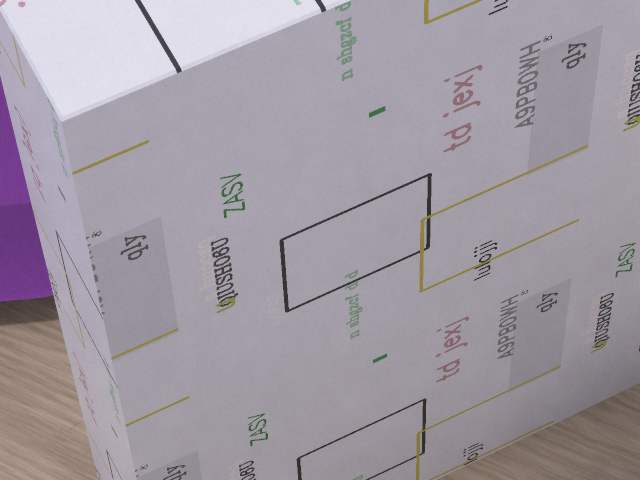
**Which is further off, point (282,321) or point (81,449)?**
point (81,449)

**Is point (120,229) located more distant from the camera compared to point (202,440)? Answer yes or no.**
no

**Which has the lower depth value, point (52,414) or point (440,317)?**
point (440,317)

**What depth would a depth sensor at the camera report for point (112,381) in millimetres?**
687

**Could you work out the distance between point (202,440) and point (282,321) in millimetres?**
59

